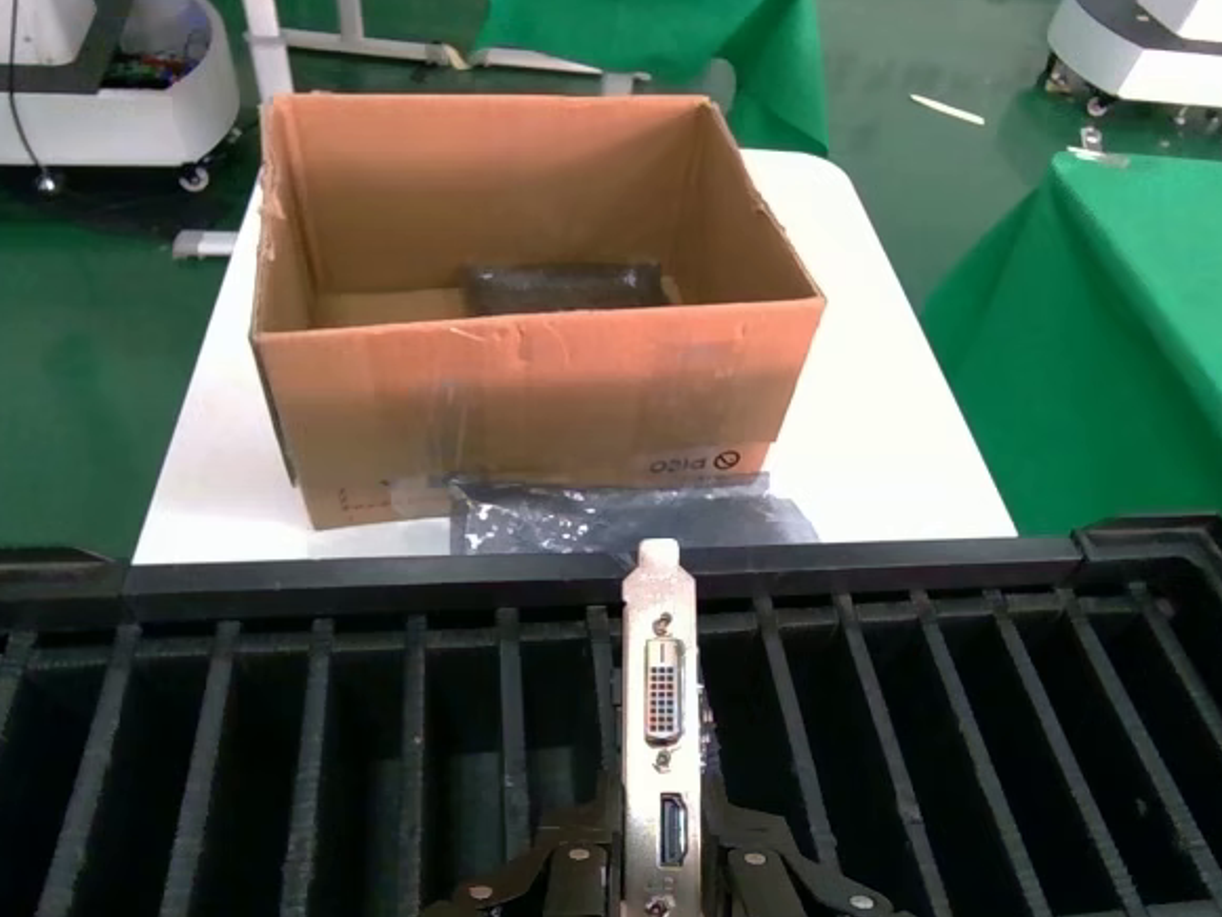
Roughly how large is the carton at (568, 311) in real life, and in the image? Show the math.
Real size ≈ 30.8 cm
Endpoints: (255, 311), (819, 311)
Size in pixels = 819 - 255 = 564 px
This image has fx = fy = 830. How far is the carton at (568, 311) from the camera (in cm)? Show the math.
Depth = focal length × real size / size in pixels = 830 × 30.8 / 564 = 45.3 cm
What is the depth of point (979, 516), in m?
0.603
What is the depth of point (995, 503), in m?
0.612
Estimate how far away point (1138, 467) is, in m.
0.842
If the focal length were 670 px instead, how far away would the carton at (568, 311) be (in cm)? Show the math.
Depth = focal length × real size / size in pixels = 670 × 30.8 / 564 = 36.6 cm
